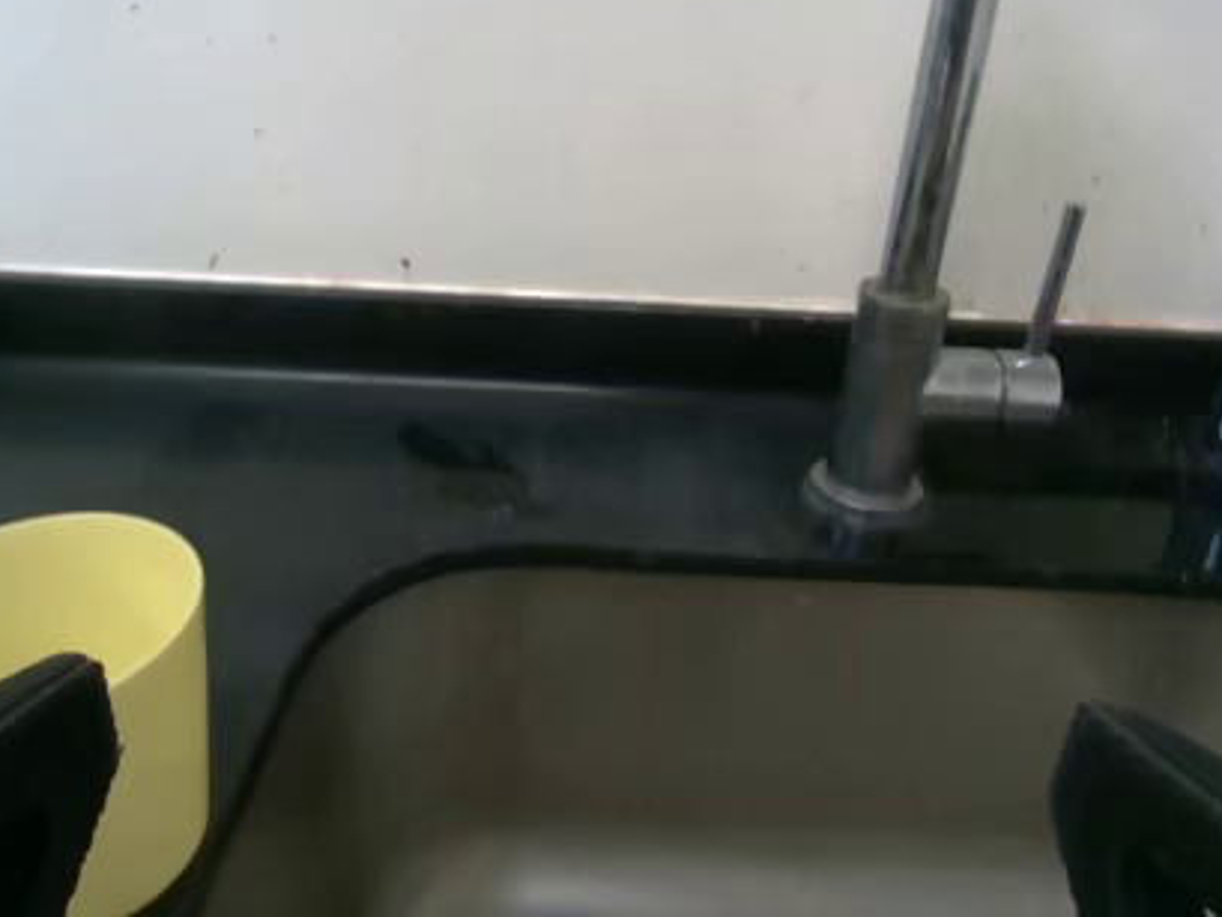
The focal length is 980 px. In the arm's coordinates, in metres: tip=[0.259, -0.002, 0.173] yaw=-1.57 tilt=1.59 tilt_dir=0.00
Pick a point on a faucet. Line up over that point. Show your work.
Faucet: pixel (918, 291)
Spot straight below the gripper: below the picture
Offset right in the picture ≈ 0.131 m
Offset up in the picture ≈ 0.300 m
Picture right, in the arm's axes = (cos(yaw), sin(yaw)) = (cos(-1.57), sin(-1.57)) = (0.001, -1.000)
Picture up, in the arm's axes = (-sin(yaw), cos(yaw)) = (1.000, 0.001)
Move = offset right · picture right + offset up · picture up = 0.131 · (0.001, -1.000) + 0.300 · (1.000, 0.001) = (0.300, -0.131) m
Goal = tip + move = (0.259, -0.002) + (0.300, -0.131) = (0.559, -0.133) m
Distance to move = √(0.300² + (-0.131)²) = 0.327 m
Already lined up (within 0.02 m)? 0.327 ≥ 0.02, so no
